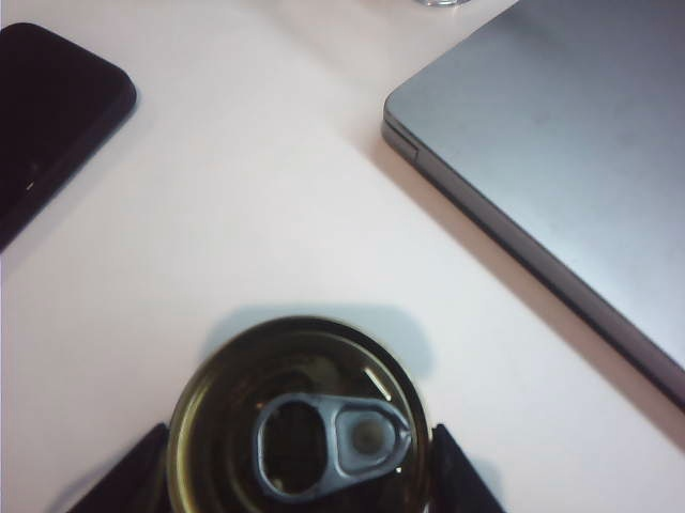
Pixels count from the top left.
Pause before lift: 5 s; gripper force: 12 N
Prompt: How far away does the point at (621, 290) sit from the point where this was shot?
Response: Looks like 171 mm.

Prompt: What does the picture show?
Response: A round can with a ring-pull lid sits between the gripper's dark fingers on a white surface, with a flat grey device and a dark, rounded-corner object nearby.

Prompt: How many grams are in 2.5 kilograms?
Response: There are 2,500 grams in 2.5 kilograms.

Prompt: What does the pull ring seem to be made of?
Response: It seems to be made of metal.

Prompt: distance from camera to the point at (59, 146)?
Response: 211 mm from the camera.

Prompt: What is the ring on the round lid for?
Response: It is pulled to open the lid.

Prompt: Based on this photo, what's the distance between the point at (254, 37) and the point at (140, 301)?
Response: Around 147 mm.

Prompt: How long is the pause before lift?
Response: 5 seconds

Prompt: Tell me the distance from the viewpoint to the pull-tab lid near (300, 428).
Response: 103 mm.

